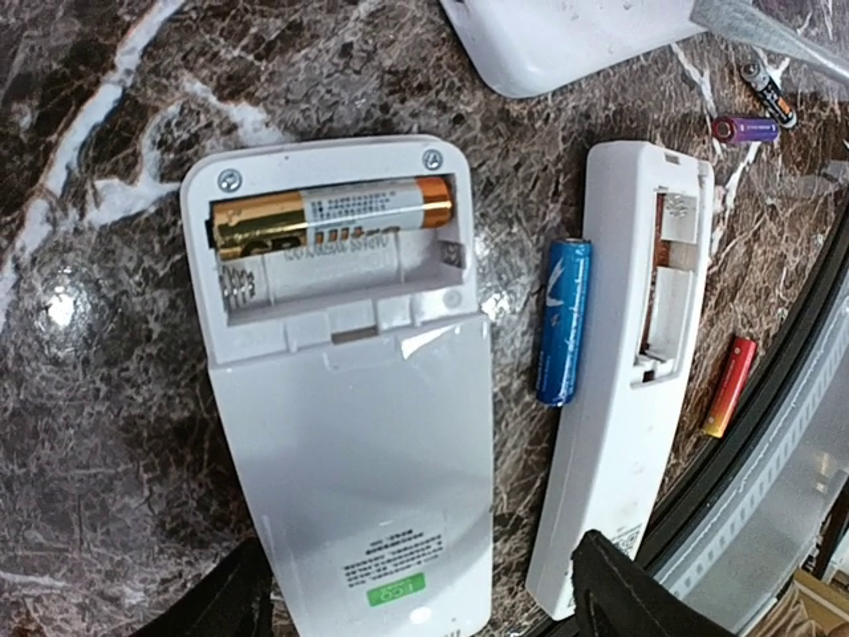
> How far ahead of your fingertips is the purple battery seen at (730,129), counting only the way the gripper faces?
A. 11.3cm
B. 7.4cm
B. 7.4cm
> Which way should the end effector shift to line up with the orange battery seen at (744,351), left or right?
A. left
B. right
B. right
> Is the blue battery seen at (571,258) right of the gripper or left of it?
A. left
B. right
B. right
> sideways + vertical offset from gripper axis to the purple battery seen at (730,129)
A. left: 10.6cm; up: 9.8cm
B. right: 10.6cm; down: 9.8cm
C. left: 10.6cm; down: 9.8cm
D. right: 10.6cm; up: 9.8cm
D. right: 10.6cm; up: 9.8cm
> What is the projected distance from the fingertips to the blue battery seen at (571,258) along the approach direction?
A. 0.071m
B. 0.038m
B. 0.038m
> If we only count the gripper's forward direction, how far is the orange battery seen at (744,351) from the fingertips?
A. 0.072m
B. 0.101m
A. 0.072m
